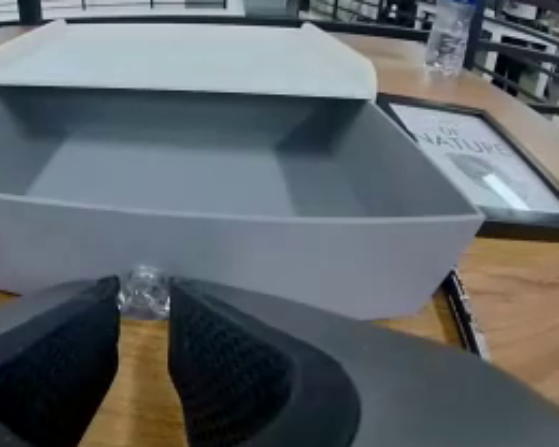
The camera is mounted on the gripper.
depth reading for point (428, 170): 6.4 inches.
point (33, 65) depth (from camera): 5.7 inches.
estimated 3D distance, point (164, 117) to point (431, 82): 16.9 inches.
sensor-to-point (431, 82) distance: 18.6 inches.
further back: point (164, 117) or point (254, 33): Point (254, 33).
Euclidean distance point (428, 170) to point (22, 258): 7.3 inches.
point (123, 394) distance from lens: 4.4 inches.
point (22, 258) distance to camera: 4.1 inches.
